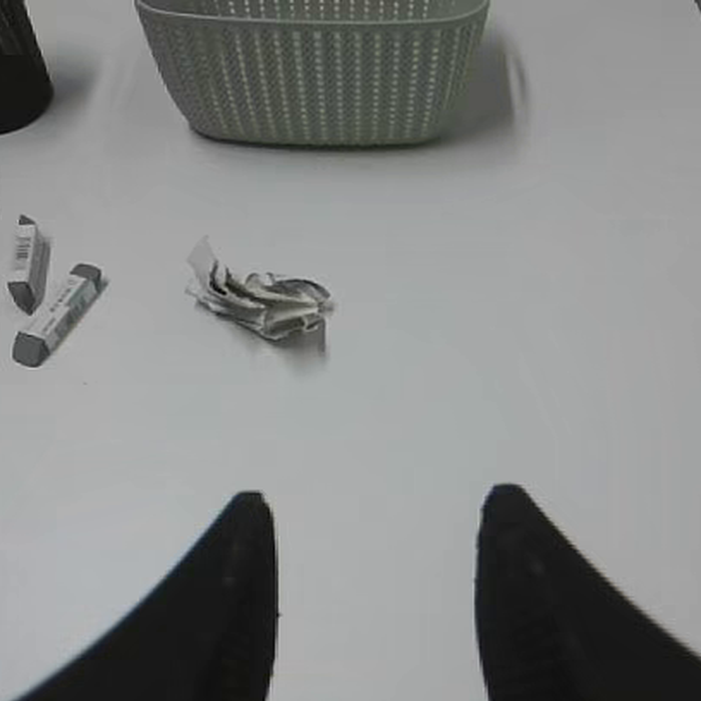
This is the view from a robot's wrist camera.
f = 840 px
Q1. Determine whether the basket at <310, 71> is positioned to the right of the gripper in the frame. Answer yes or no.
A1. No

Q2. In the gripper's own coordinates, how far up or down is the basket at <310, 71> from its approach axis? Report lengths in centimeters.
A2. The basket at <310, 71> is 3.5 cm up.

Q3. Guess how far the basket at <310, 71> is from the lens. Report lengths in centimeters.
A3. That's 47.1 cm.

